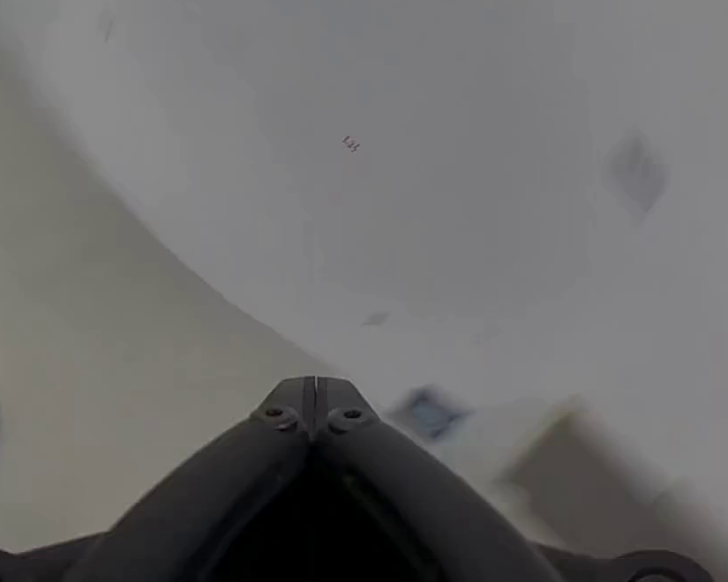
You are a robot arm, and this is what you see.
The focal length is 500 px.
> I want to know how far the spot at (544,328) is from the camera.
137 cm
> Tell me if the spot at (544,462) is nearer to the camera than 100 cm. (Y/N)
N
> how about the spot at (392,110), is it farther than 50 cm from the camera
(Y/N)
Y
